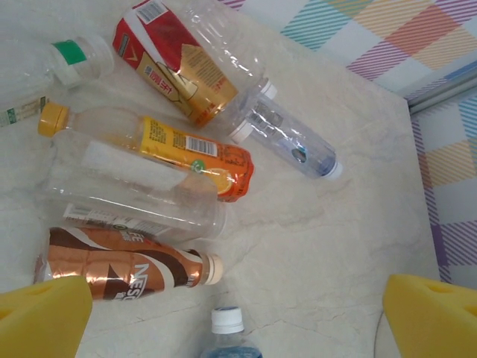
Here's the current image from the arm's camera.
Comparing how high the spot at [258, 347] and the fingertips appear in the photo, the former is lower.
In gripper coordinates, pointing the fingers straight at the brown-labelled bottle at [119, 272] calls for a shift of 9 centimetres to the left and 9 centimetres down.
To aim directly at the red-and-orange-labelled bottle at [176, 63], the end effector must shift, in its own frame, up.
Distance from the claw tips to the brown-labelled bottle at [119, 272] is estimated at 17 centimetres.
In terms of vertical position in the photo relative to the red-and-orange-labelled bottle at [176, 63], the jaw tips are further down.
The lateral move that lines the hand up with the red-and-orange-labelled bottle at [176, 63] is 6 centimetres to the left.
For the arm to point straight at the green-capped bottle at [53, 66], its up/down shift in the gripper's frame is 5 centimetres up.
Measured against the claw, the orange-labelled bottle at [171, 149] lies left.
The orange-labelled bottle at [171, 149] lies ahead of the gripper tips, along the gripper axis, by 19 centimetres.
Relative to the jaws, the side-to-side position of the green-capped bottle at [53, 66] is 16 centimetres to the left.
